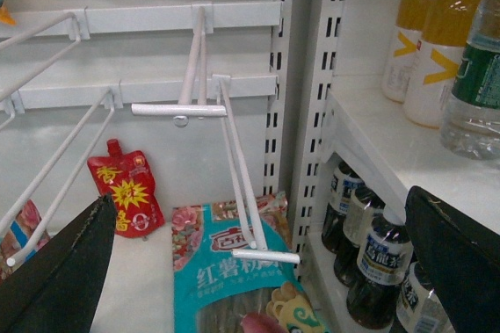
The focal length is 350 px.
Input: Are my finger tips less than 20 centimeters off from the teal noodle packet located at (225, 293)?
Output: No.
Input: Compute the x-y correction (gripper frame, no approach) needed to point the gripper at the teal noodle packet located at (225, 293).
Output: Left: 1.2 centimeters / down: 34.3 centimeters.
